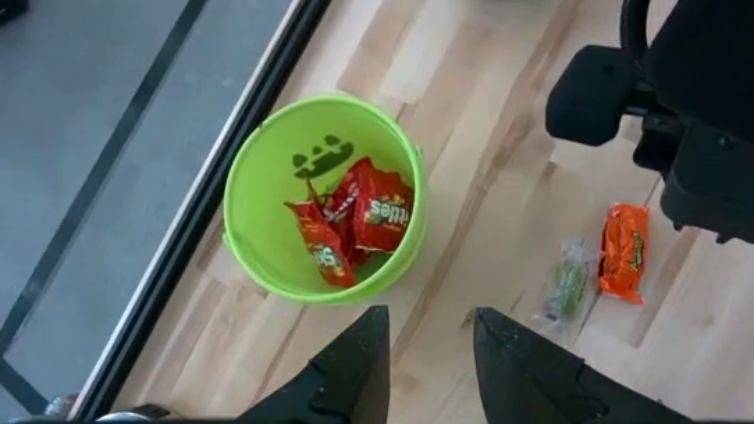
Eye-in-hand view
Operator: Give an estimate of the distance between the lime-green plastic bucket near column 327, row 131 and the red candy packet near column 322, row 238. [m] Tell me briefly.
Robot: Around 0.089 meters, point to point.
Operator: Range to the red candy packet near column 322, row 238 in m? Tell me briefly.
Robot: It's roughly 0.345 meters from the lens.
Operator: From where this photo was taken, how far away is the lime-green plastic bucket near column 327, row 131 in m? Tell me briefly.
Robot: Somewhere near 0.363 meters.
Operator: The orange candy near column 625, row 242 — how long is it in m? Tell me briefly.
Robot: It's about 0.072 meters long.
